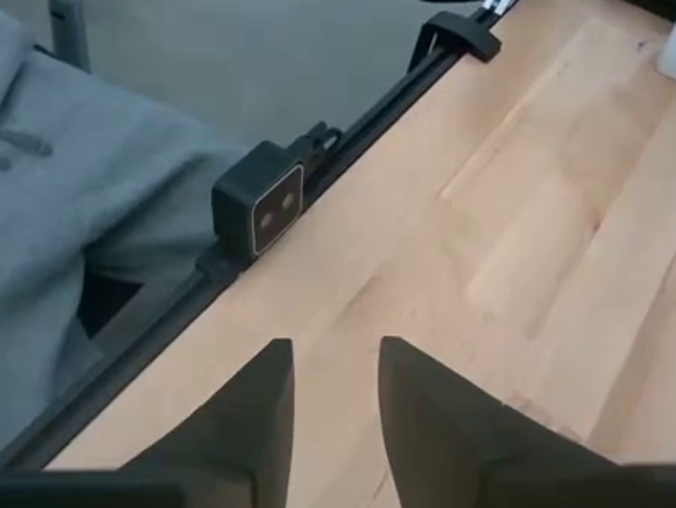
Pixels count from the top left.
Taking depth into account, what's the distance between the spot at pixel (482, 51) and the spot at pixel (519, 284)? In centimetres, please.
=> The distance is about 20.6 centimetres.
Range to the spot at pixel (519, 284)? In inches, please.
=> It's about 12.6 inches away.
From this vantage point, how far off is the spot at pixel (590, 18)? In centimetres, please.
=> It's 48.6 centimetres away.
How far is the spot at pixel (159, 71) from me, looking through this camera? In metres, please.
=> Estimated at 1.534 metres.
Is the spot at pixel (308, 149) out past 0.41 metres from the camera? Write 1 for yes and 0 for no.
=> 0
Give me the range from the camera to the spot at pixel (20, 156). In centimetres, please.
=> That's 49.2 centimetres.
